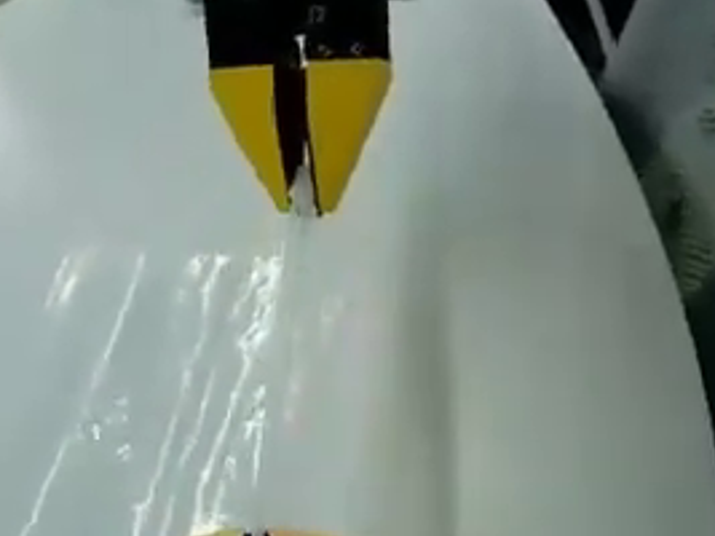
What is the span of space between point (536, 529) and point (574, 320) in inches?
3.11

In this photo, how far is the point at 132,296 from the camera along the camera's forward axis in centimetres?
26.2

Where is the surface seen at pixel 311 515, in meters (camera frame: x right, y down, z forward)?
(-0.013, 0.085, 0.183)

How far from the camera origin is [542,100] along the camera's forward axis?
0.921 ft

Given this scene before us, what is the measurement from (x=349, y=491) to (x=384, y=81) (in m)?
0.13

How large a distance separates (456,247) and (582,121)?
0.10 metres

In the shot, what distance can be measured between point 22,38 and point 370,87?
0.61 meters

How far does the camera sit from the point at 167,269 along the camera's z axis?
268 mm

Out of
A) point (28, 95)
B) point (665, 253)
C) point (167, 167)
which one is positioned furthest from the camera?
point (28, 95)

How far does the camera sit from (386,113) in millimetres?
300

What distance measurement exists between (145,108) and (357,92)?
10.34 inches

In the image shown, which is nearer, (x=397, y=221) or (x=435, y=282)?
(x=435, y=282)

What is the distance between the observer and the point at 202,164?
310 mm

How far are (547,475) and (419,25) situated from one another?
0.934 feet

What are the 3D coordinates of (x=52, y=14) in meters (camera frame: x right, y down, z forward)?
(-0.362, -0.318, 0.575)

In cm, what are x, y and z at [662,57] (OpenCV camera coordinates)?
(15.6, -10.1, 23.9)

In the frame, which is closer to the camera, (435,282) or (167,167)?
(435,282)

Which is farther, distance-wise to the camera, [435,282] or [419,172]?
[419,172]

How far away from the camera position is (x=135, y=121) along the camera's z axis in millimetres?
358

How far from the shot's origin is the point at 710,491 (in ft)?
0.51

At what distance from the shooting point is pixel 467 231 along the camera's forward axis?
24.2 cm

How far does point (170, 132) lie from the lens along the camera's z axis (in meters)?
0.34

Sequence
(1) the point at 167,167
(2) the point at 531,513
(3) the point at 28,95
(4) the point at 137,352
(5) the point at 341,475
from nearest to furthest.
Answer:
(2) the point at 531,513, (5) the point at 341,475, (4) the point at 137,352, (1) the point at 167,167, (3) the point at 28,95
